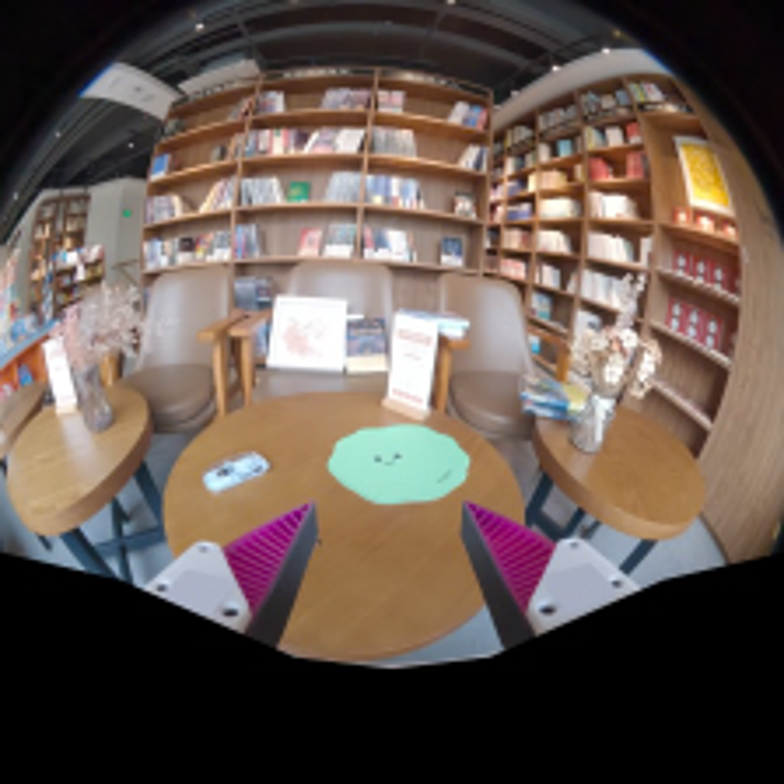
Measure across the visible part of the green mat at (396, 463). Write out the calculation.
Physical span ≈ 25.1 cm
Opposite edges: (327, 463), (467, 463)
Span in the image = 467 - 327 = 140 px
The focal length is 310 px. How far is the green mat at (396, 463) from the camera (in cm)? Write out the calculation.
Depth = focal length * physical span / span in the image = 310 * 25.1 / 140 = 55.6 cm
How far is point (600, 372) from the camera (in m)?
0.52
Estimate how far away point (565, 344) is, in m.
1.18
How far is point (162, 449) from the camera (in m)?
1.20
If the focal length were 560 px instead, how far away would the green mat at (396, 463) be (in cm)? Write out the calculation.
Depth = focal length * physical span / span in the image = 560 * 25.1 / 140 = 100.4 cm
